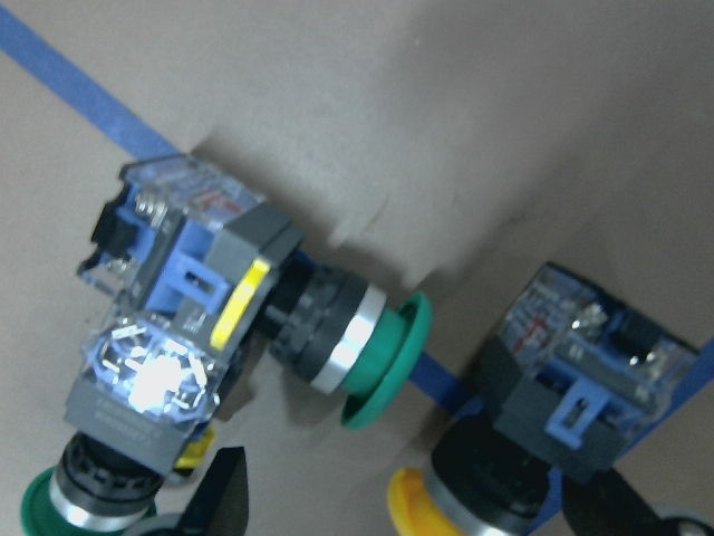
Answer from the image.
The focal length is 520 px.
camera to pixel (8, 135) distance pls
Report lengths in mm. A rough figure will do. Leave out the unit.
146

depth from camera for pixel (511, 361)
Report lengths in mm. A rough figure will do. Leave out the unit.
125

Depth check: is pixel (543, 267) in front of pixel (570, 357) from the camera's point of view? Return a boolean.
False

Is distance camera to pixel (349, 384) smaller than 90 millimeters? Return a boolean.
False

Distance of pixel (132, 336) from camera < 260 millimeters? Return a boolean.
True

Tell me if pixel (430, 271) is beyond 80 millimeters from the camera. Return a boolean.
True

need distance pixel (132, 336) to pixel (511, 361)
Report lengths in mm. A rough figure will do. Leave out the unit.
94

